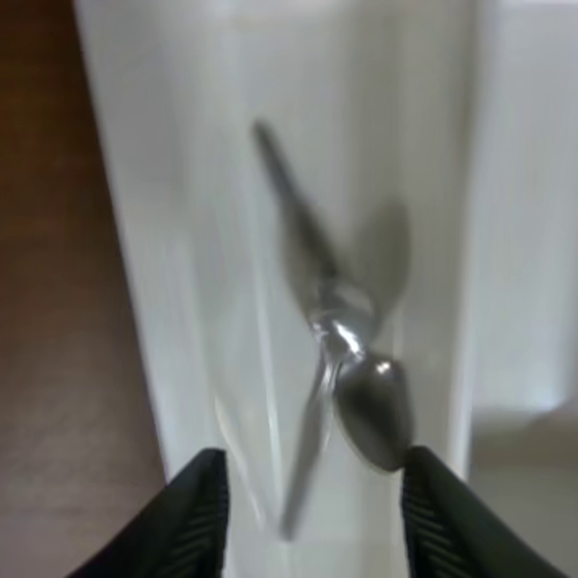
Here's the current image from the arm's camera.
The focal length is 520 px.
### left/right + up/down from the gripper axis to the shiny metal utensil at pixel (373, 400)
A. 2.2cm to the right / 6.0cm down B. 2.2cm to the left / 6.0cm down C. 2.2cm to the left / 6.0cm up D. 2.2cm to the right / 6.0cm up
A

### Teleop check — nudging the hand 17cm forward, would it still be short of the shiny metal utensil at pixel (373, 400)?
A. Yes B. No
B

